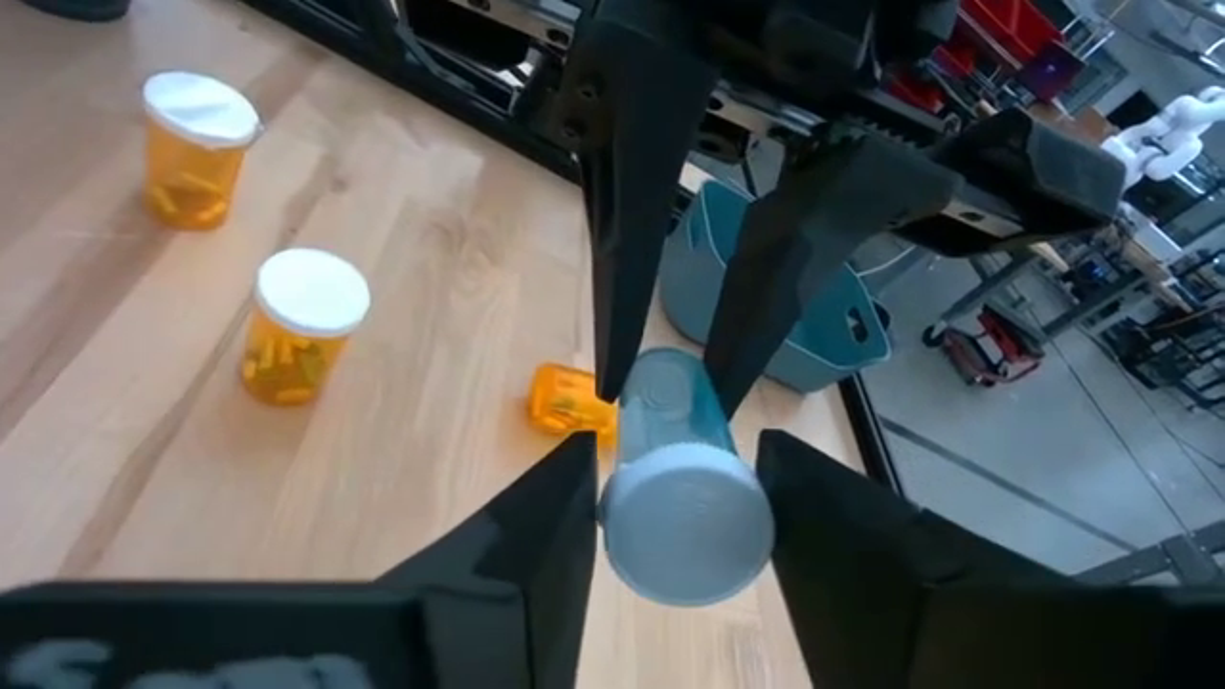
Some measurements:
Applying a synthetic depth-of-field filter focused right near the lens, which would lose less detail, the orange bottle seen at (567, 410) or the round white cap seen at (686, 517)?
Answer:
the round white cap
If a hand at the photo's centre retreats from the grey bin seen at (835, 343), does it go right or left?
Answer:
left
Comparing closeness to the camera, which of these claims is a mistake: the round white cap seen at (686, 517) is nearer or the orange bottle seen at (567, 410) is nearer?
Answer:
the orange bottle is nearer
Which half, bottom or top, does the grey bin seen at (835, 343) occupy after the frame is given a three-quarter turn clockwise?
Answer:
top
